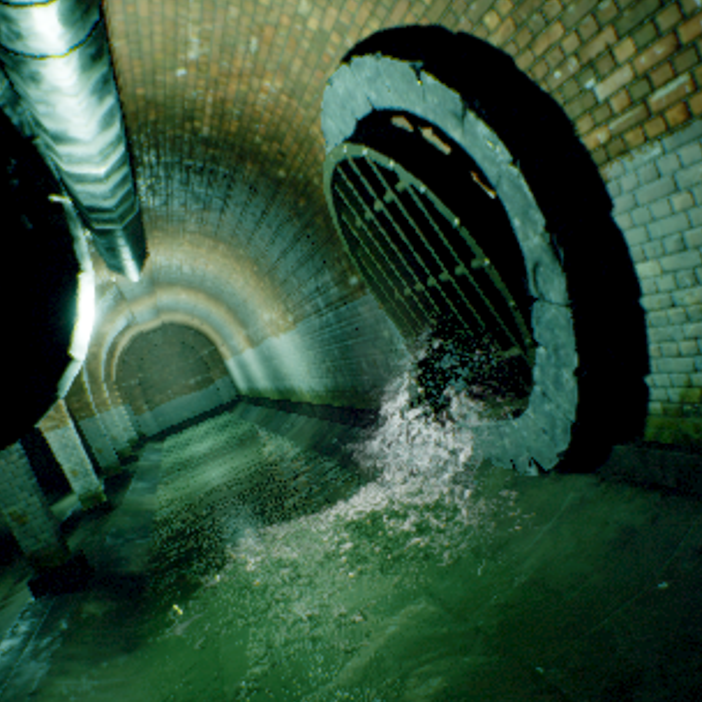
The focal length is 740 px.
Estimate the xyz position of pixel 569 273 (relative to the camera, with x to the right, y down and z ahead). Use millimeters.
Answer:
(1246, -418, 4355)

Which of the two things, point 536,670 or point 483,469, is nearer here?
point 536,670

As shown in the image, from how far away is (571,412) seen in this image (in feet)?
15.8

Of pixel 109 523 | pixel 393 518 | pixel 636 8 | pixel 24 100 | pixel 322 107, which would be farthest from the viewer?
pixel 109 523

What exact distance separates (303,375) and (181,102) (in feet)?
27.6

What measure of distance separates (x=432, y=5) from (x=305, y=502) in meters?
6.98

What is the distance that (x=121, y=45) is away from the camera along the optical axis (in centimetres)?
623

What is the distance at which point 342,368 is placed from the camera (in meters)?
11.8

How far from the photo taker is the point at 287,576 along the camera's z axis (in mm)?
7221

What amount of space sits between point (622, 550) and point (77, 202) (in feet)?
18.2

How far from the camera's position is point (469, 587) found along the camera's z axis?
16.2 ft

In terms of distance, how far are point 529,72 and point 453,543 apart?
3434mm

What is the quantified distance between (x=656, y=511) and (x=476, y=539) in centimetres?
169

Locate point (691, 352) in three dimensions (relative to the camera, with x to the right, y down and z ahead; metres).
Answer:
(1.81, 0.03, 4.00)

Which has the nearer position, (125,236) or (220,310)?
(125,236)

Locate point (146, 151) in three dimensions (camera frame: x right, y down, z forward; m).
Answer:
(-2.40, -2.28, 8.95)

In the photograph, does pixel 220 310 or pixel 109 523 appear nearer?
pixel 109 523

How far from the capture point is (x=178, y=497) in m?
14.4

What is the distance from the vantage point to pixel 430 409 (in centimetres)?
850

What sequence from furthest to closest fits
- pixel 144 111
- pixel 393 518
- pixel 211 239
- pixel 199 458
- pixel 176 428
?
pixel 176 428 > pixel 199 458 > pixel 211 239 > pixel 144 111 > pixel 393 518

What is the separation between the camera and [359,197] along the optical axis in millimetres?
6014

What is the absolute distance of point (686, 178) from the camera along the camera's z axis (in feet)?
11.8

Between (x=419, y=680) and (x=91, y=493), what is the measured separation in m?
10.8
